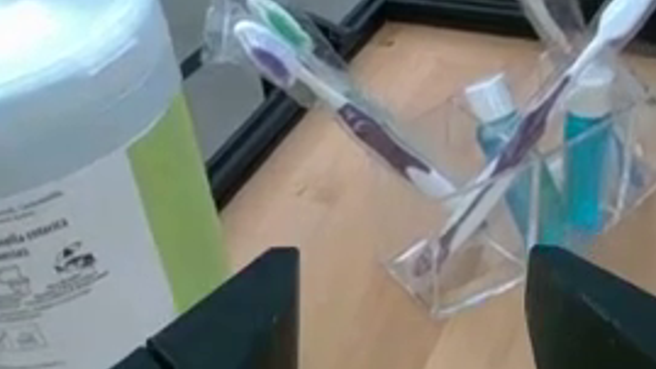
How far away from the viewer does the spot at pixel (123, 355) sit? Reply in plain English.
Its depth is about 10.4 inches.

Does the photo show a canister? Yes or no?
yes

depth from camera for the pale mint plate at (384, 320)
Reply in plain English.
The camera can't see the pale mint plate from here.

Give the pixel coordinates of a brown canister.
I can't answer that: there isn't a brown canister in the photo.

